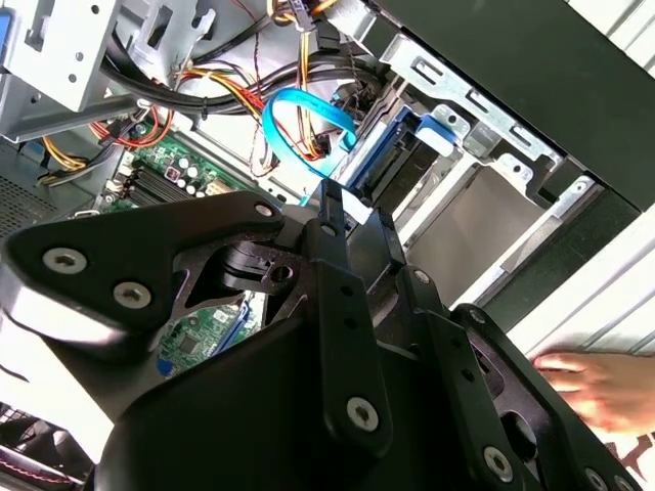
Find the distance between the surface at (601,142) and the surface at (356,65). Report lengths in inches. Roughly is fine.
6 inches

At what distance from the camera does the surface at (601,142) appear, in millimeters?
151 millimeters

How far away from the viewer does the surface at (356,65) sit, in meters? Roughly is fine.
0.25 meters

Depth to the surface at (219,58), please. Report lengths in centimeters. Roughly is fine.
31 centimeters

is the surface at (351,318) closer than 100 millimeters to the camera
Yes

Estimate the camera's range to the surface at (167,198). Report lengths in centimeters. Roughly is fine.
34 centimeters

